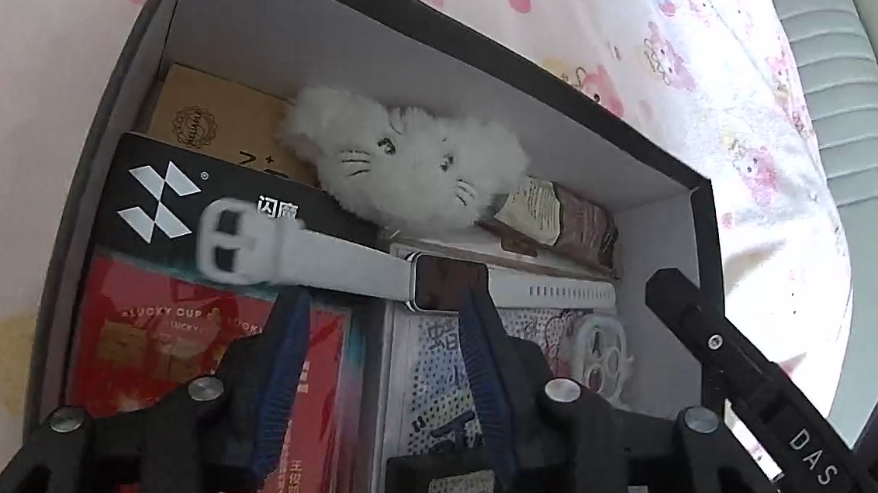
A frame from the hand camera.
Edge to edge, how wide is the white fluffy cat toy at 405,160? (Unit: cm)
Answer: I'd say 5.0 cm.
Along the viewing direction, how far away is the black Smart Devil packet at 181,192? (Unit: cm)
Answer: 15.0 cm from the camera.
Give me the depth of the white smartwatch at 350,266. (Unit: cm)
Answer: I'd say 16.3 cm.
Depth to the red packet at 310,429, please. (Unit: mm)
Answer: Close to 148 mm.
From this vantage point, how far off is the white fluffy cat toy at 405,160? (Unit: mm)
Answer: The white fluffy cat toy at 405,160 sits about 173 mm away.
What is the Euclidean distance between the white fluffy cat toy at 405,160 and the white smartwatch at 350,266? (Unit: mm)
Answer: Straight line: 43 mm.
